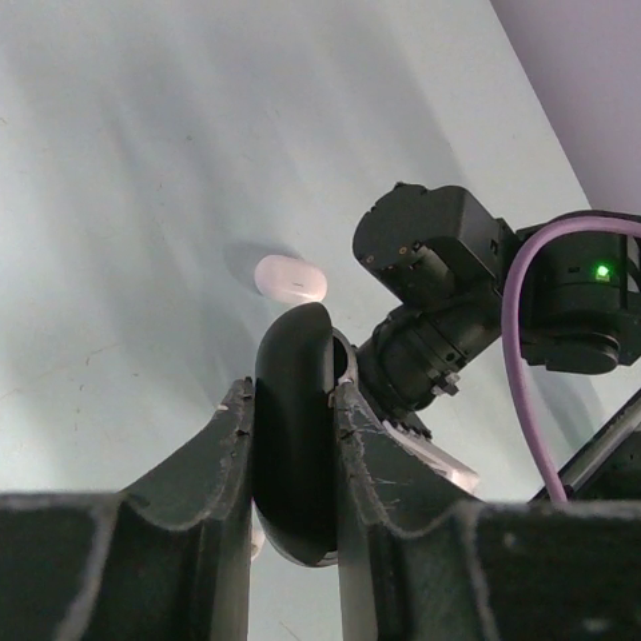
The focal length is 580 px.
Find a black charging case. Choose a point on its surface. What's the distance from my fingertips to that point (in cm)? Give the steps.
Where the fingertips would meet: at (301, 395), depth ~ 14.9 cm
Black charging case: at (295, 454), depth ~ 13.0 cm
Ahead = object depth - fingertip depth = 13.0 - 14.9 = -1.9 cm
Right of the fingertips ~ -0.1 cm
Down from the fingertips ~ 1.1 cm
Total distance = sqrt(ahead**2 + right**2 + down**2) = sqrt((-1.9)**2 + (-0.1)**2 + 1.1**2) = 2.2 cm
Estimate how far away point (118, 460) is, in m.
0.396
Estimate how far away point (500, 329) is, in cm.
36.0
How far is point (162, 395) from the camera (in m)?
0.424
